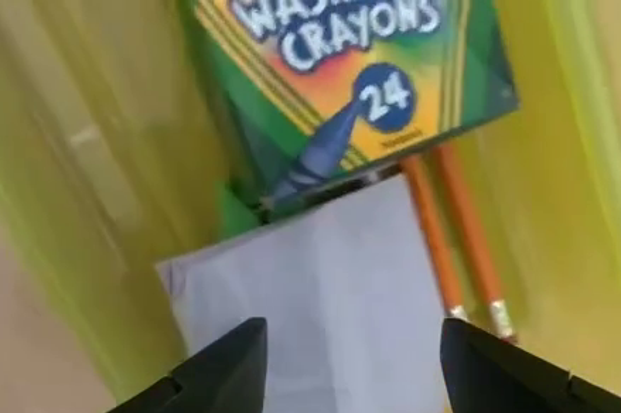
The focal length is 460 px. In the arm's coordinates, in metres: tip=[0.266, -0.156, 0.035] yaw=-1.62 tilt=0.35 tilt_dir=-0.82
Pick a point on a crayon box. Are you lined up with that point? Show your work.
Crayon box: pixel (348, 71)
Spot straight below the gripper: (342, 320)
Error right in the picture ≈ -0.004 m
Error up in the picture ≈ 0.060 m
Picture right, in the arm's axes = (cos(yaw), sin(yaw)) = (cos(-1.62), sin(-1.62)) = (-0.049, -0.999)
Picture up, in the arm's axes = (-sin(yaw), cos(yaw)) = (0.999, -0.049)
Move = error right × picture right + error up × picture up = -0.004 × (-0.049, -0.999) + 0.060 × (0.999, -0.049) = (0.060, 0.001) m
Goal = tip + move = (0.266, -0.156) + (0.060, 0.001) = (0.326, -0.155) m
Length of the move = √(0.060² + 0.001²) = 0.060 m
Lined up (within 0.02 m)? 0.060 ≥ 0.02, so no
